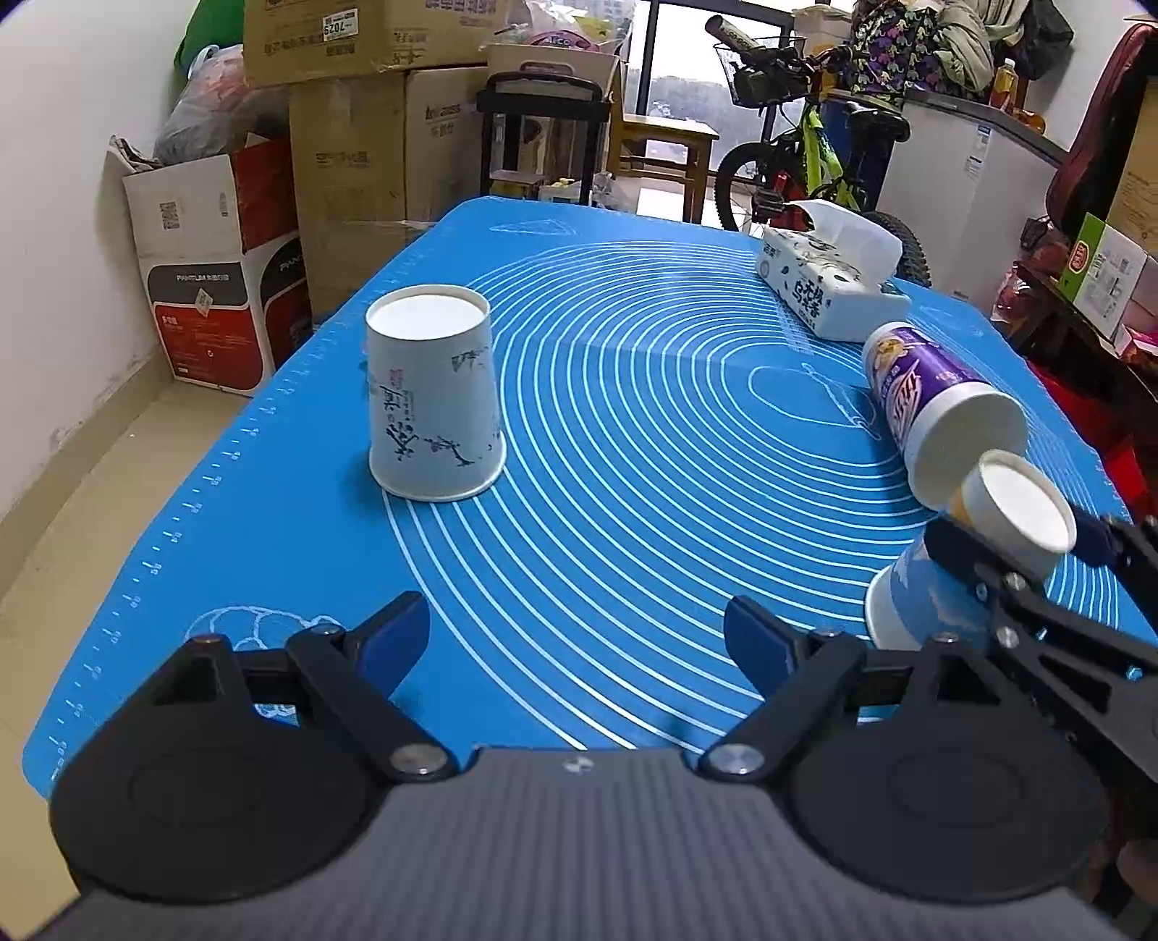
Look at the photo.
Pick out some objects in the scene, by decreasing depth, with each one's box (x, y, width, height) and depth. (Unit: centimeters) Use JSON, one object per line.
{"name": "plastic bag", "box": [592, 172, 46, 42], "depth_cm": 158.1}
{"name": "wooden chair", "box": [607, 74, 112, 150], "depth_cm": 156.2}
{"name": "green bicycle", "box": [705, 15, 226, 272], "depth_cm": 140.7}
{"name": "plastic bag", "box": [988, 266, 56, 72], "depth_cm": 96.4}
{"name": "cardboard box", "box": [123, 139, 187, 255], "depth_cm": 72.6}
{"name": "cardboard box", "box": [290, 67, 196, 254], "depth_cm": 66.8}
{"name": "plastic bag", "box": [154, 45, 134, 120], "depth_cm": 61.8}
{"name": "plastic bag", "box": [496, 0, 137, 54], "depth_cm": 61.6}
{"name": "tissue pack", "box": [756, 228, 155, 115], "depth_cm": 36.6}
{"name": "white paper cup", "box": [863, 323, 165, 187], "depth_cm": 22.4}
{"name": "white paper cup", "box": [365, 285, 141, 217], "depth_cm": 21.2}
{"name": "white paper cup", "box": [865, 451, 211, 199], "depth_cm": 14.5}

